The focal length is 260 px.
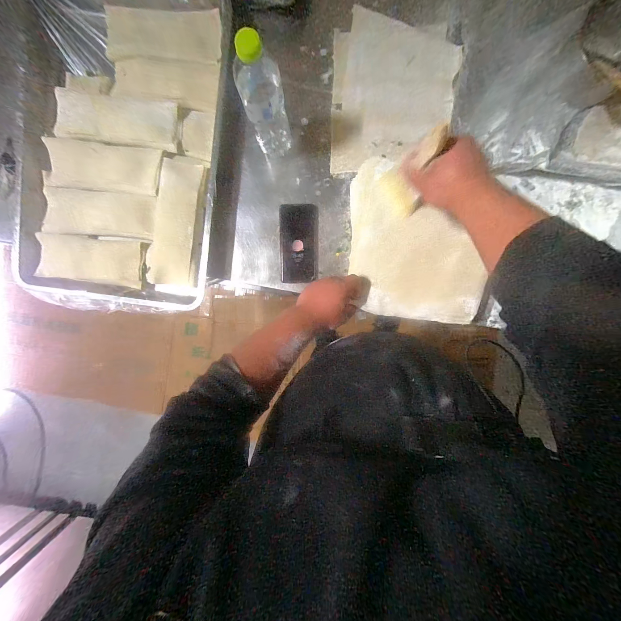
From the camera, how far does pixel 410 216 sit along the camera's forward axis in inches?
18.79

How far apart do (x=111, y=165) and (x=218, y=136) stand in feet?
0.73

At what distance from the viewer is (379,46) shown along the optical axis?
1.658ft

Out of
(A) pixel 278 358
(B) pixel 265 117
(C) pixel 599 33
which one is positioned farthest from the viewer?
(C) pixel 599 33

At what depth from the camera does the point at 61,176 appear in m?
0.53

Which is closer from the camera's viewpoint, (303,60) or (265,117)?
(265,117)

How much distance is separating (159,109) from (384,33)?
1.502 feet

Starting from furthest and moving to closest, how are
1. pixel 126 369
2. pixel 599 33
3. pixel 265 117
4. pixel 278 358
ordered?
1. pixel 126 369
2. pixel 599 33
3. pixel 265 117
4. pixel 278 358

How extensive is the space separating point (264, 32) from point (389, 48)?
0.820ft

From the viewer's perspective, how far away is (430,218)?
1.554 ft

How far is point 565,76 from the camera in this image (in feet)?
1.62

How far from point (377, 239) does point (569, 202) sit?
41.2cm

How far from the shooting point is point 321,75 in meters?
0.53

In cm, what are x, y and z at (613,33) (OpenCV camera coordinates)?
(55.1, -50.4, 47.5)

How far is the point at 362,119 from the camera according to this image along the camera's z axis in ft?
1.73

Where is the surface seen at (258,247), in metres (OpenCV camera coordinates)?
(-0.115, -0.137, 0.571)

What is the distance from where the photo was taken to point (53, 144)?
52.9 cm

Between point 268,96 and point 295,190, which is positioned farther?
point 295,190

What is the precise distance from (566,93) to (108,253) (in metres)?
0.97

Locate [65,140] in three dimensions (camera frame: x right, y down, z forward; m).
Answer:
(-0.491, -0.342, 0.525)

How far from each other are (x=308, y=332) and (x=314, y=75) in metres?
0.53

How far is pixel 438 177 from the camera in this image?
355mm
